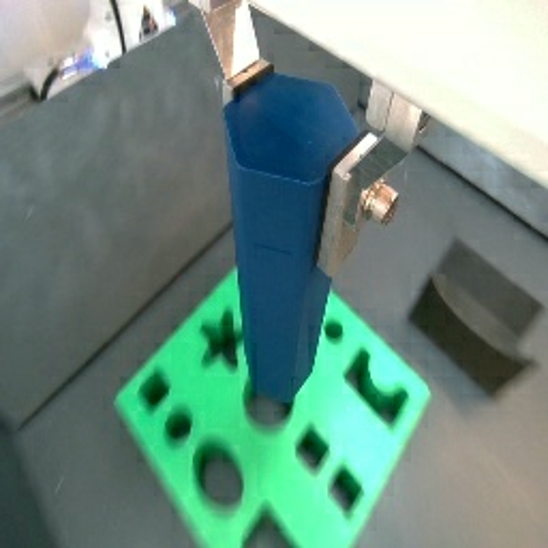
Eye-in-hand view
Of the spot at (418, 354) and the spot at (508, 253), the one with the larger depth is the spot at (508, 253).
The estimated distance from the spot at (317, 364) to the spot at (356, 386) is 6.0 cm.
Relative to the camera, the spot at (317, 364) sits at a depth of 36.5 cm.
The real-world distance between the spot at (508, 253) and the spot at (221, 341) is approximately 42.1 cm.
